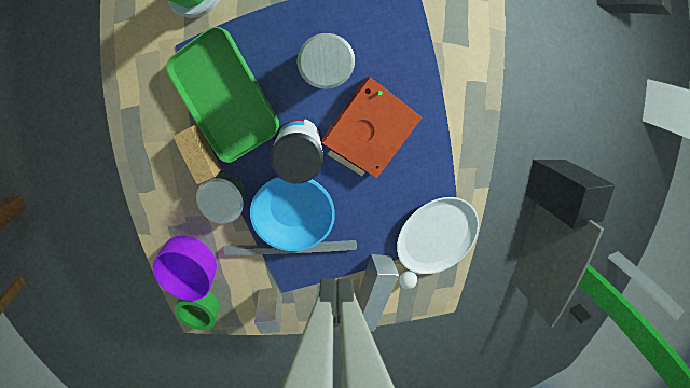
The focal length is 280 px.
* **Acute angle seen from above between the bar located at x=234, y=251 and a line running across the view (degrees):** 1 degree
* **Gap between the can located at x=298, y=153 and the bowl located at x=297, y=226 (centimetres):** 2.0 centimeters
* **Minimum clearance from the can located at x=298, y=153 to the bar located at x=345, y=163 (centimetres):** 2.0 centimeters
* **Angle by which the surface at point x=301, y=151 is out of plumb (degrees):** 90 degrees
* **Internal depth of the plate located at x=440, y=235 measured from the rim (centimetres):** 1.2 centimeters
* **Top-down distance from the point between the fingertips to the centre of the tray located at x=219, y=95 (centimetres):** 18.0 centimeters
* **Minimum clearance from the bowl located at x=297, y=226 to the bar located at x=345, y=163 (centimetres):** 4.8 centimeters
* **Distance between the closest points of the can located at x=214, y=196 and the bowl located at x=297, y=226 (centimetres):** 1.4 centimeters
